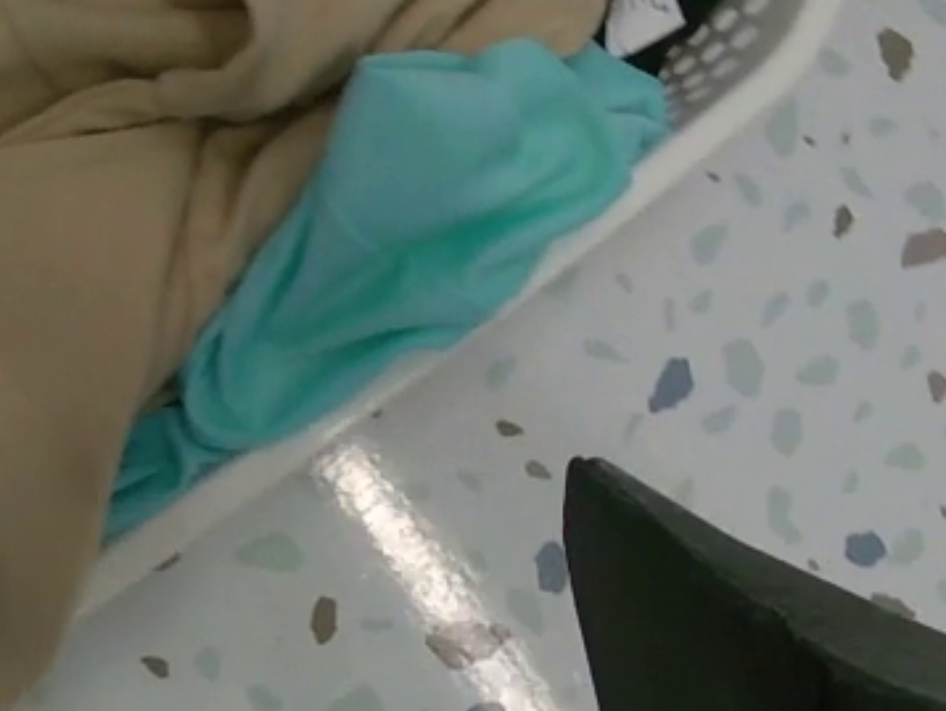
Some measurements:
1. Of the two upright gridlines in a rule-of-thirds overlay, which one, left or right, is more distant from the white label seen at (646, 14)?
Left.
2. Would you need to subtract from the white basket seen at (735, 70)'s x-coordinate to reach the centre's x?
Yes.
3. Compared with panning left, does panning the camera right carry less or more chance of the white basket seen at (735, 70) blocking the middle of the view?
More.
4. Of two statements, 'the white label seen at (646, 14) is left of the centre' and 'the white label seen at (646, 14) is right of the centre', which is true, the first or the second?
The second.
